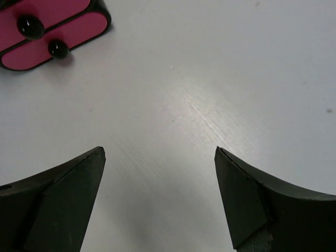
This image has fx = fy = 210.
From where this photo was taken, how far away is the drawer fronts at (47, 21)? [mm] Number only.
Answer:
281
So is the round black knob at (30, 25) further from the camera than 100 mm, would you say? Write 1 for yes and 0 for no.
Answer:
1
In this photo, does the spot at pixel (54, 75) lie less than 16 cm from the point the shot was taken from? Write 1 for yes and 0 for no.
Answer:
0
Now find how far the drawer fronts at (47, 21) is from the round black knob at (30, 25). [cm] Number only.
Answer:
2.8
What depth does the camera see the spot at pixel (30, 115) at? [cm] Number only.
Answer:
35.7
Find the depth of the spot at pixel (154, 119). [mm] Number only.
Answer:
337
